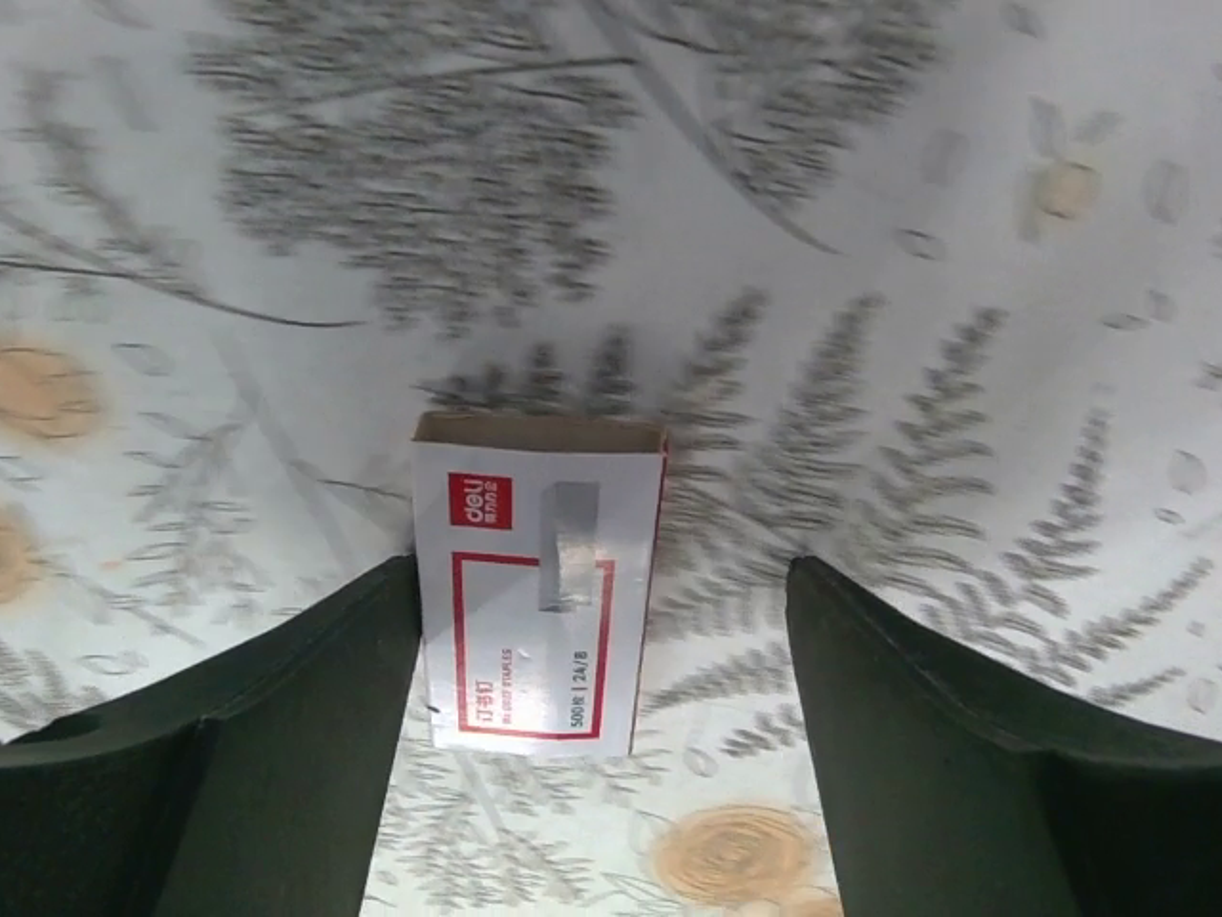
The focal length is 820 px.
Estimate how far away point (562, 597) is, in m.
0.141
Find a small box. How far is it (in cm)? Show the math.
Pixel: (533, 486)
Edge pixels: (421, 582), (648, 589)
Size in pixels = sqrt((648 - 421)^2 + (589 - 582)^2) = 227 px
True size: about 3.9 cm
Distance from the camera = focal length * true size / size in pixels = 820 * 3.9 / 227 = 14.1 cm
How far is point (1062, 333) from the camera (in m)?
0.126
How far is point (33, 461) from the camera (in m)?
0.137
